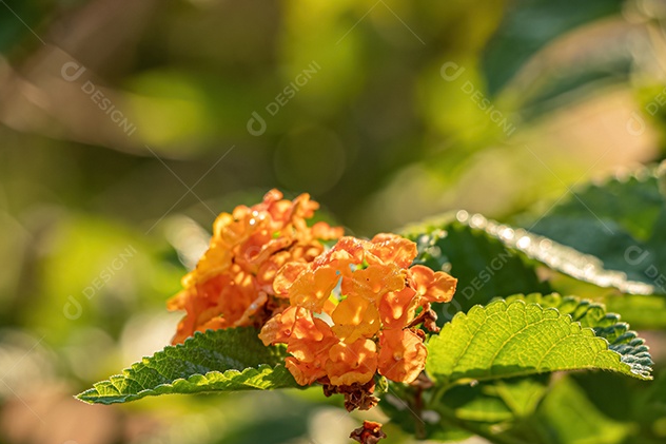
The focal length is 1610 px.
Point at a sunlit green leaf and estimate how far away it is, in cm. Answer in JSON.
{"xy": [521, 346], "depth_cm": 24.5}
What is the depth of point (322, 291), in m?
0.238
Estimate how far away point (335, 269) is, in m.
0.239
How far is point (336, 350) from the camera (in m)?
0.236
